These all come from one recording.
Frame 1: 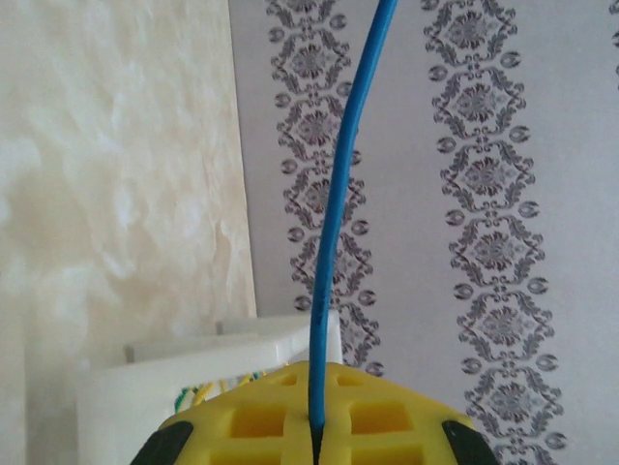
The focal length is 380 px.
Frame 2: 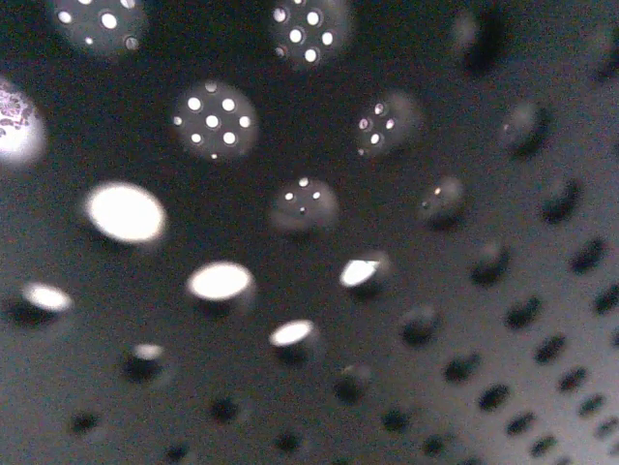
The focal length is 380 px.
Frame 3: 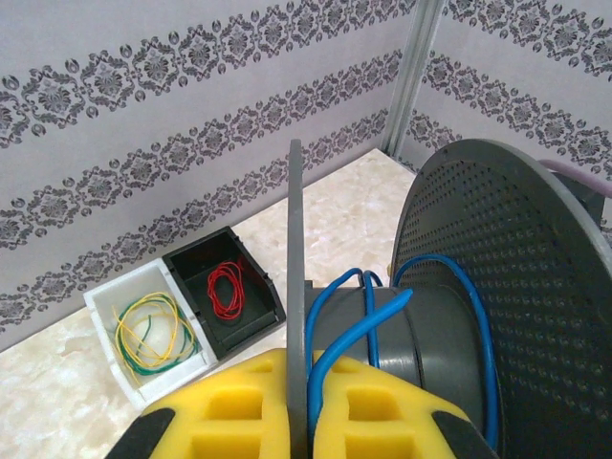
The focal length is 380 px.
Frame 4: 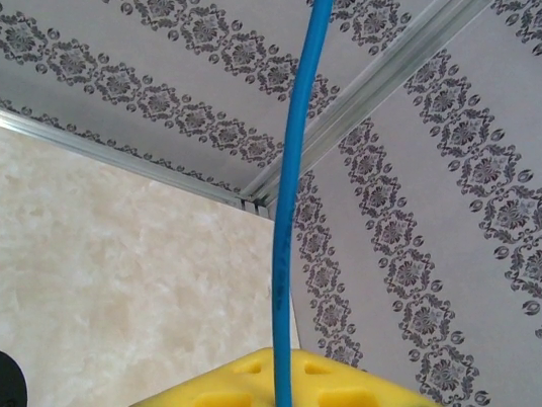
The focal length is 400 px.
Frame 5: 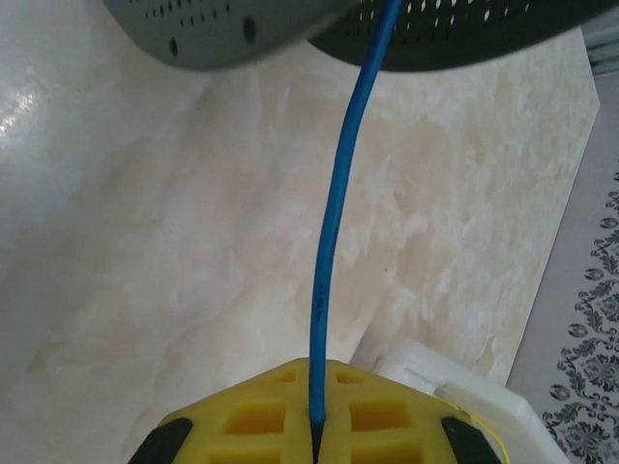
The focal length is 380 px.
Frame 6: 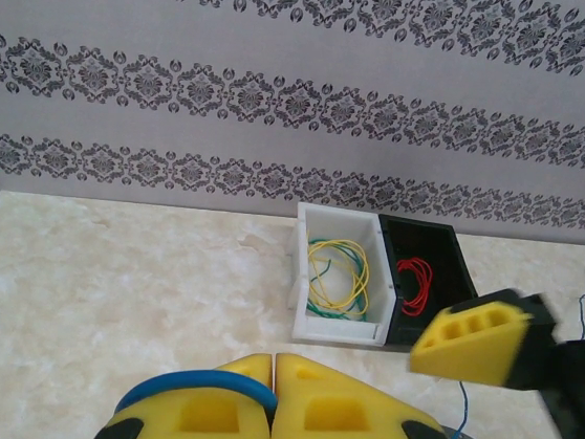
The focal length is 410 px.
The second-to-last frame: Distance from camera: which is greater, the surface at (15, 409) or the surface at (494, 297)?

surface at (494, 297)

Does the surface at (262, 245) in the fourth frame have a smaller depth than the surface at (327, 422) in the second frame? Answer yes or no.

No.

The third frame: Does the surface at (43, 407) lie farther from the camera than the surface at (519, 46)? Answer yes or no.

No.

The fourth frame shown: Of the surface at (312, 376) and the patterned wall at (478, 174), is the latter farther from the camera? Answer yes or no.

Yes.

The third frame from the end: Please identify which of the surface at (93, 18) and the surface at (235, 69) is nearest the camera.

surface at (93, 18)

